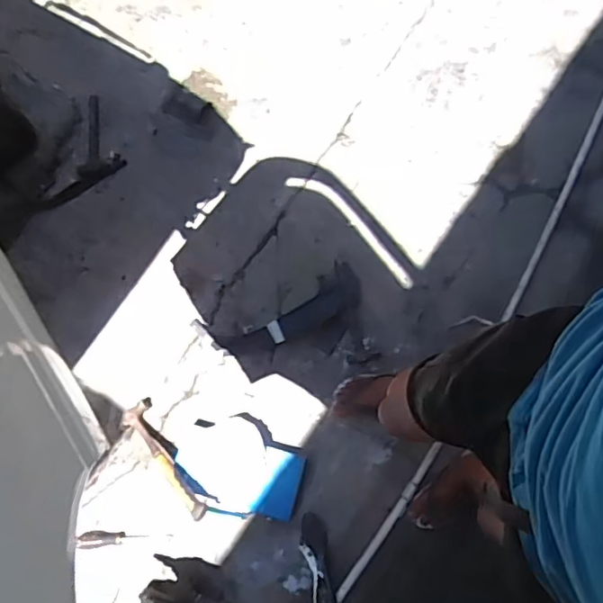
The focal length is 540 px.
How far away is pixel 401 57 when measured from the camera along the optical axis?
1620 millimetres

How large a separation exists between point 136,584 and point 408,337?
0.87 meters

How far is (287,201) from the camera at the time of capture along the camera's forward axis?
1.50 metres

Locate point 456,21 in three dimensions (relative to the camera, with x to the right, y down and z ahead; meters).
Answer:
(0.464, -0.839, 1.621)

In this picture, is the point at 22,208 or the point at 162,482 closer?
the point at 162,482

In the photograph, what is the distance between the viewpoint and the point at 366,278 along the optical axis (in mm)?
1443

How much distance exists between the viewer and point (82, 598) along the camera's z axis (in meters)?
1.21

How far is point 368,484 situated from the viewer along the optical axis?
129.6cm

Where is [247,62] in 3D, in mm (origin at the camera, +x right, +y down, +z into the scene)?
(-163, -717, 1626)

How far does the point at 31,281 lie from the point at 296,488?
839 millimetres

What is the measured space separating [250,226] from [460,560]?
0.98 metres

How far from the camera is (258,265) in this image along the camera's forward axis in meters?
1.46

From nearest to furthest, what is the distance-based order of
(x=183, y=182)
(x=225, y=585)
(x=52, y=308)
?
(x=225, y=585) → (x=52, y=308) → (x=183, y=182)

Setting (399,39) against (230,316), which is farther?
(399,39)

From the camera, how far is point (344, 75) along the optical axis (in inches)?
63.77

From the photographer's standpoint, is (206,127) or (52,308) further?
(206,127)

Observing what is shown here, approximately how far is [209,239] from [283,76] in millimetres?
565

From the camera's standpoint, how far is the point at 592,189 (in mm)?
1458

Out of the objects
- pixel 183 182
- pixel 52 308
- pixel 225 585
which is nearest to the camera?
pixel 225 585

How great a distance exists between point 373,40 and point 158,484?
1.41m

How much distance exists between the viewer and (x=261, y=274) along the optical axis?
57.23 inches

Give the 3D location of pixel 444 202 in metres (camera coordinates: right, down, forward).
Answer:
(0.388, -0.271, 1.475)

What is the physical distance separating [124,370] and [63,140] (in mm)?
694
